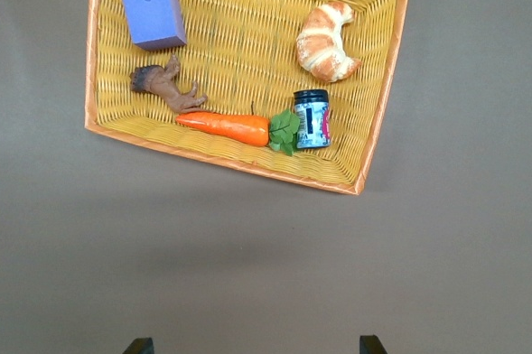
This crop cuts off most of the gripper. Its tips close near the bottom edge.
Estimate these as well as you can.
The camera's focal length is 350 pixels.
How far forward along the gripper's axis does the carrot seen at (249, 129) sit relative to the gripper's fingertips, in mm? 349 millimeters
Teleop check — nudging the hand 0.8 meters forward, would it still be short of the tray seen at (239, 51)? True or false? false
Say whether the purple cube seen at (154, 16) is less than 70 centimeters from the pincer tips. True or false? true
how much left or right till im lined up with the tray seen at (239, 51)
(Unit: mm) left 45 millimeters
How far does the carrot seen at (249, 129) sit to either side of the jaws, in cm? left 3.1 centimeters
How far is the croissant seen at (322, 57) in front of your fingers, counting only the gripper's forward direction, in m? 0.320 meters
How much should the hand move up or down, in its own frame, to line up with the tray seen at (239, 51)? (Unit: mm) up 254 millimeters
